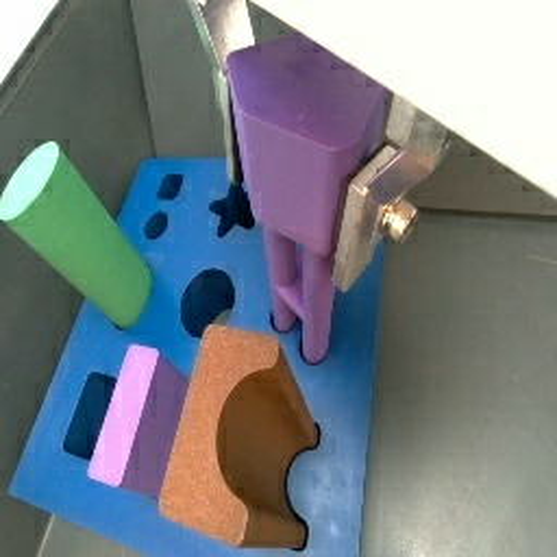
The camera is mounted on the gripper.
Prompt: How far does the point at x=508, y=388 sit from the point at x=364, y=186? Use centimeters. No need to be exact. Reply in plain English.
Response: Looks like 19 centimetres.

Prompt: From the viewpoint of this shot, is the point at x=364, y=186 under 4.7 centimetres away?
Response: no

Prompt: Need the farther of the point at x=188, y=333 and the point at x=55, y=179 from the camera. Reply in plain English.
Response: That's the point at x=188, y=333.

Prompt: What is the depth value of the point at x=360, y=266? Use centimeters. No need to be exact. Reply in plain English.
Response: Looks like 14 centimetres.

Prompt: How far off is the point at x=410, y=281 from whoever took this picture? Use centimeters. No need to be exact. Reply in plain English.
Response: About 27 centimetres from the camera.

